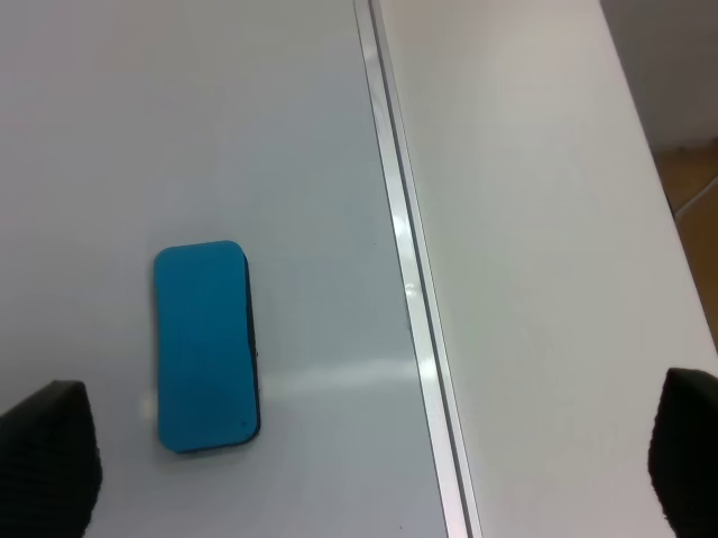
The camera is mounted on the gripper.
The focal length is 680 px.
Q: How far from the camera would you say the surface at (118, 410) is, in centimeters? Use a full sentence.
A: The range from the camera to the surface at (118, 410) is 36.4 centimeters.
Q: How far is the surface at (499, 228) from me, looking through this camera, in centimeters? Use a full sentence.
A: The camera sees the surface at (499, 228) at a depth of 42.0 centimeters.
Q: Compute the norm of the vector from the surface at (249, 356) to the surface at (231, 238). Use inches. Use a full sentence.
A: From the surface at (249, 356) to the surface at (231, 238) it is 3.1 inches.
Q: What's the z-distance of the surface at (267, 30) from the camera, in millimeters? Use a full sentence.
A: The surface at (267, 30) is at a depth of 471 millimeters.
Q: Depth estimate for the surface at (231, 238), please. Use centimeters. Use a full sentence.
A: The camera sees the surface at (231, 238) at a depth of 40.6 centimeters.
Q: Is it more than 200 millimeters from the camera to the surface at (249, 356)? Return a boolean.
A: True
